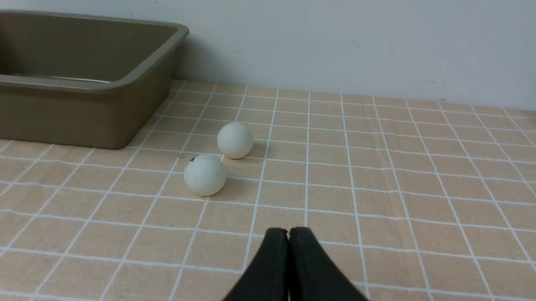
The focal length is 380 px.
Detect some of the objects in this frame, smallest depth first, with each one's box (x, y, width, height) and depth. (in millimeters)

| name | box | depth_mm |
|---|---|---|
| white ball | [183, 155, 43, 41] | 349 |
| white ball | [217, 122, 36, 37] | 403 |
| brown plastic bin | [0, 10, 189, 139] | 571 |

